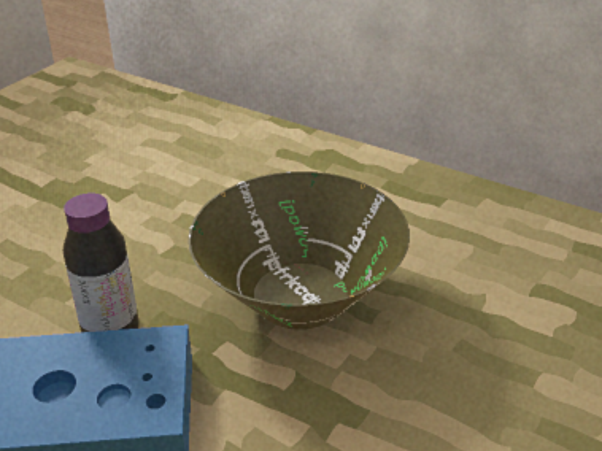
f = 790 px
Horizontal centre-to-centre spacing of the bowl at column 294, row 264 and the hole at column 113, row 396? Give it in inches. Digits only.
7.0

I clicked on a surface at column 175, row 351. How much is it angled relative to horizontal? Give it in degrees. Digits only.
0

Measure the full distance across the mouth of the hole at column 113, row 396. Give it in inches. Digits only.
0.9

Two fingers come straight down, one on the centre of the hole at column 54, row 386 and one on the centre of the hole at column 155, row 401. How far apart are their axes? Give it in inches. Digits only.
2.8

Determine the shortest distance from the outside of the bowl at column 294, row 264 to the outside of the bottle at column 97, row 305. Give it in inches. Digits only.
1.8

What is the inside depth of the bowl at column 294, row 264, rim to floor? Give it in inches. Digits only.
2.5

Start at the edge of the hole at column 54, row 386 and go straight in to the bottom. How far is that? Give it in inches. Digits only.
0.4

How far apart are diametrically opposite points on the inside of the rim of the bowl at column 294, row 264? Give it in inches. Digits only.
6.5

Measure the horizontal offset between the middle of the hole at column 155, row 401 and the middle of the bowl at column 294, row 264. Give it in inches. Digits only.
6.5

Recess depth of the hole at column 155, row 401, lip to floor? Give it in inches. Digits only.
0.4

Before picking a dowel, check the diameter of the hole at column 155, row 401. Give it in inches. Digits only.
0.5

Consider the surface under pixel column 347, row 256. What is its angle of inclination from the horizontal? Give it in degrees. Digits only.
54

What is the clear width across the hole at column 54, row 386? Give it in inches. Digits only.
1.1

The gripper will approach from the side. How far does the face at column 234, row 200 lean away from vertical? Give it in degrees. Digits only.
35

